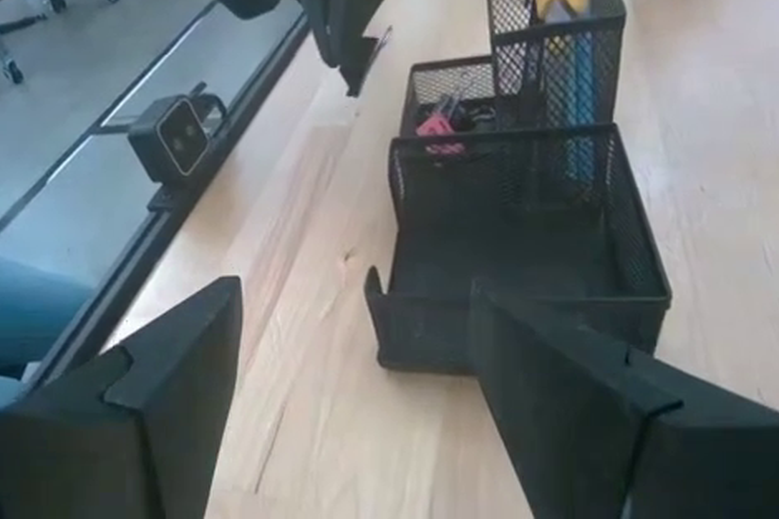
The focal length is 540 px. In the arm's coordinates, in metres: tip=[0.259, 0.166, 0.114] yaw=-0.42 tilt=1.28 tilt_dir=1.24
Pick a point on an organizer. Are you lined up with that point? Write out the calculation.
Organizer: at (516, 201)
Where the gripper would land if lowered straight down: below the picture
Offset right in the picture ≈ 0.066 m
Offset up in the picture ≈ 0.146 m
Picture right, in the arm's axes = (cos(yaw), sin(yaw)) = (cos(-0.42), sin(-0.42)) = (0.913, -0.408)
Picture up, in the arm's axes = (-sin(yaw), cos(yaw)) = (0.408, 0.913)
Move = offset right · picture right + offset up · picture up = 0.066 · (0.913, -0.408) + 0.146 · (0.408, 0.913) = (0.120, 0.106) m
Target = tip + move = (0.259, 0.166) + (0.120, 0.106) = (0.379, 0.272) m
Length of the move = √(0.120² + 0.106²) = 0.160 m
Lined up (within 0.02 m)? 0.160 ≥ 0.02, so no
